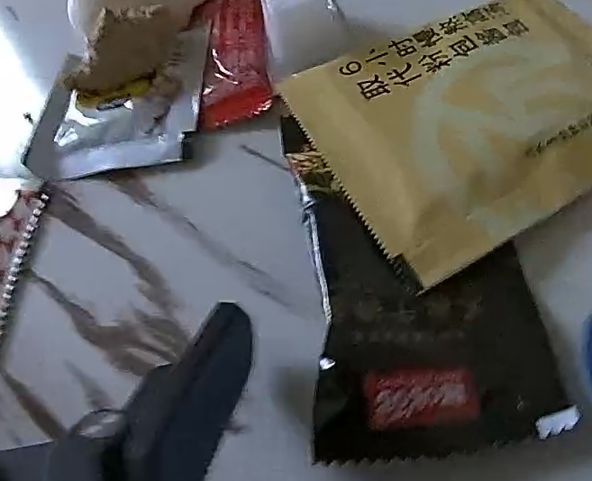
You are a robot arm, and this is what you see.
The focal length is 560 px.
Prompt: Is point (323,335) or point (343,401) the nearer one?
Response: Point (343,401).

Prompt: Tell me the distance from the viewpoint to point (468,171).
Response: 13.7 centimetres.

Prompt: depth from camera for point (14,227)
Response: 17.5 centimetres.

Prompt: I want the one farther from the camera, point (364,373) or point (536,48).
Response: Point (536,48).

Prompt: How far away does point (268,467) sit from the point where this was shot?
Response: 12.2 centimetres.

